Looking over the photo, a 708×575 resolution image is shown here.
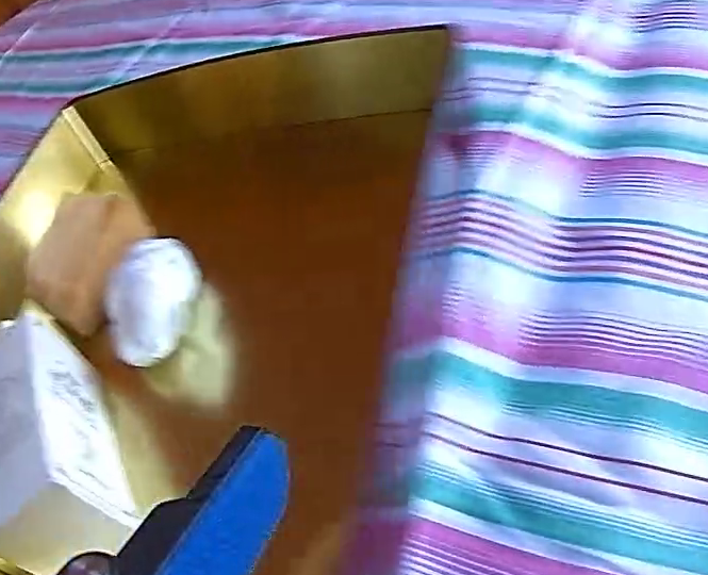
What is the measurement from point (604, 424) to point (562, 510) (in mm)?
33

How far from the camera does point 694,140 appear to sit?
0.27 meters

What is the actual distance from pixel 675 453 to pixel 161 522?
0.550 ft

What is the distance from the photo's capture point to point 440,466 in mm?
227

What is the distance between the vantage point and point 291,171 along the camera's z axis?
348mm

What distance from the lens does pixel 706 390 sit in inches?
7.90

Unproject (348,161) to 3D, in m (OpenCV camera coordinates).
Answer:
(-0.004, -0.064, 0.336)

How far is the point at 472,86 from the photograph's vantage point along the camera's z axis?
0.34 metres

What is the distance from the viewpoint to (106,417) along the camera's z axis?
29.0cm

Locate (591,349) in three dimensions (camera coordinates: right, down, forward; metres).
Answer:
(0.086, 0.023, 0.227)

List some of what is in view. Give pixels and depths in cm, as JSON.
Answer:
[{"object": "gold tin box", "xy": [290, 77], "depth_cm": 34.1}, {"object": "striped cloth", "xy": [652, 194], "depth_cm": 25.7}, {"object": "white ball", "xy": [151, 300], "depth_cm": 28.5}, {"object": "tan block", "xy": [77, 258], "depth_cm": 32.5}, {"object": "white printed box", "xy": [34, 449], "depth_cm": 21.6}]

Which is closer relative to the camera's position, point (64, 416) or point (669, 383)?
point (669, 383)

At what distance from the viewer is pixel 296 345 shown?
28.0 cm

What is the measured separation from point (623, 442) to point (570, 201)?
0.12 metres

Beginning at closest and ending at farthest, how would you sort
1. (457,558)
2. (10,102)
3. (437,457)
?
(457,558)
(437,457)
(10,102)

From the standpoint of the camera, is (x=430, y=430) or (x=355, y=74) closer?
(x=430, y=430)

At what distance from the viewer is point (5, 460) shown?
22.0cm

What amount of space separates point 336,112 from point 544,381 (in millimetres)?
194
